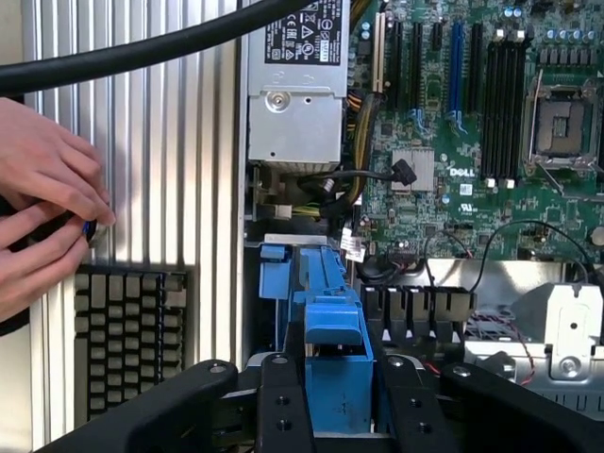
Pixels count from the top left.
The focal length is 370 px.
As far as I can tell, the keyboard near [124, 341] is 16.1 inches from the camera.
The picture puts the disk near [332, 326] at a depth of 4.5 inches.
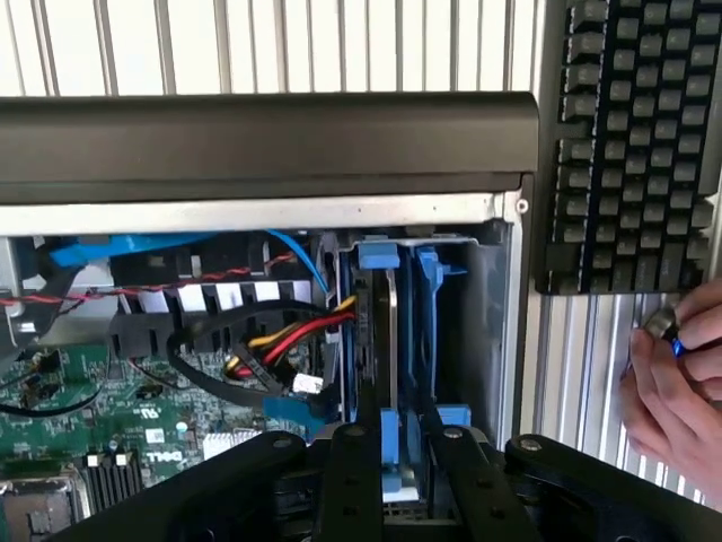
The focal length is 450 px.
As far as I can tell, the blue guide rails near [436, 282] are 7.9 inches from the camera.
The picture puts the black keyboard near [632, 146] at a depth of 12.2 inches.
